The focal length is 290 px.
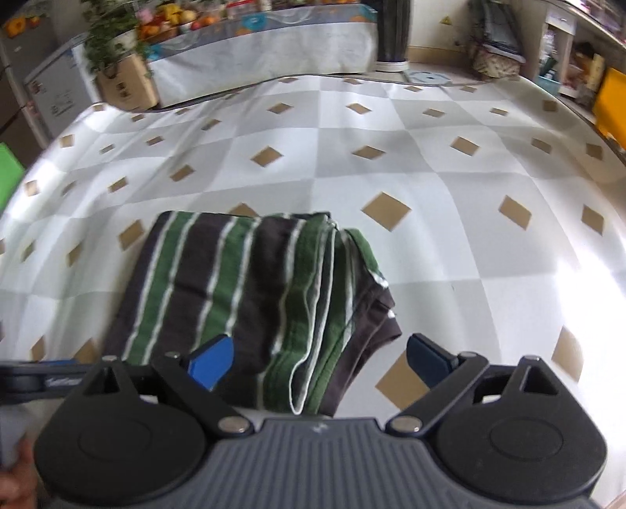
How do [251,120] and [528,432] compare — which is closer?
[528,432]

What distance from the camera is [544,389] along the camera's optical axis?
0.215 ft

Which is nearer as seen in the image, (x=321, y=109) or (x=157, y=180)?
(x=157, y=180)

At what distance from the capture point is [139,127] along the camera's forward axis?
0.672m

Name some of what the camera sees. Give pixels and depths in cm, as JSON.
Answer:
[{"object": "long covered table", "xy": [266, 51], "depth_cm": 118.2}, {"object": "cardboard box", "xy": [125, 86], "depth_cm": 108.9}]

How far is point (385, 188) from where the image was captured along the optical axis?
34.1 cm

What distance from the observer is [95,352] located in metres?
0.247

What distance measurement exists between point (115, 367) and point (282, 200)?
295mm

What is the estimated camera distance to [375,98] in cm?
61.2

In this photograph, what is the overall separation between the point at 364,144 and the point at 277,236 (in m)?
0.307

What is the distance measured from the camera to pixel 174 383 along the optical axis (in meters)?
0.073

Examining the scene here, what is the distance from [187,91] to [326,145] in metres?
1.356

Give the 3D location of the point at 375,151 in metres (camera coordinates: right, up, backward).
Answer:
(0.093, 0.199, -0.457)

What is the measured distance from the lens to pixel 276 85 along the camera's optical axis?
2.137 feet

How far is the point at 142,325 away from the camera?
0.815 feet

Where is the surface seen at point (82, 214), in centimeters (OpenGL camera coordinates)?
(-48.5, 11.4, -44.0)

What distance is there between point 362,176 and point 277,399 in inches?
11.81

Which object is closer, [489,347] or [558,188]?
[489,347]
